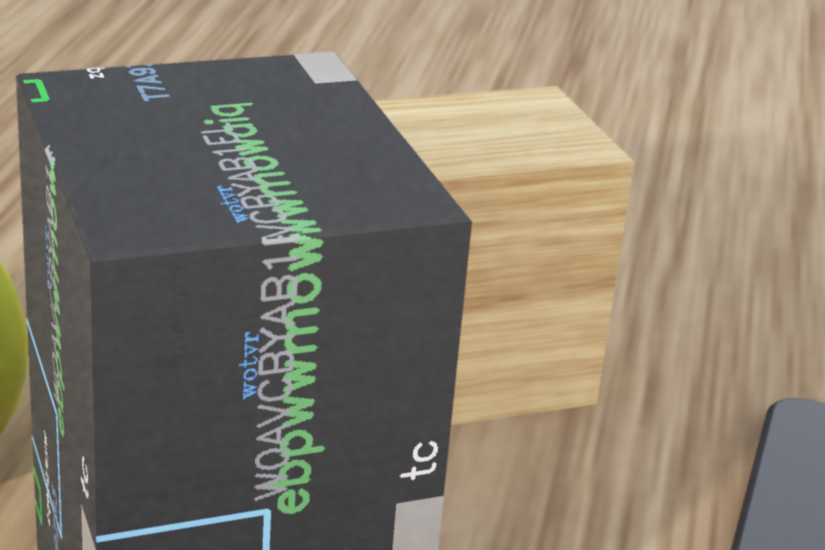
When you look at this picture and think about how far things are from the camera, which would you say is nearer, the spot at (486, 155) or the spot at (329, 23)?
the spot at (486, 155)
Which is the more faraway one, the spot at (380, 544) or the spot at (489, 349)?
the spot at (489, 349)
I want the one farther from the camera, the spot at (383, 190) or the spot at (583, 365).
the spot at (583, 365)
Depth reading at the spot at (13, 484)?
around 427 millimetres
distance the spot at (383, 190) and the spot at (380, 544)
around 71 millimetres
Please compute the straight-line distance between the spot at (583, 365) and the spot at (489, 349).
around 31 millimetres
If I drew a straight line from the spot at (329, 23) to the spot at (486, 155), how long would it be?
around 297 millimetres
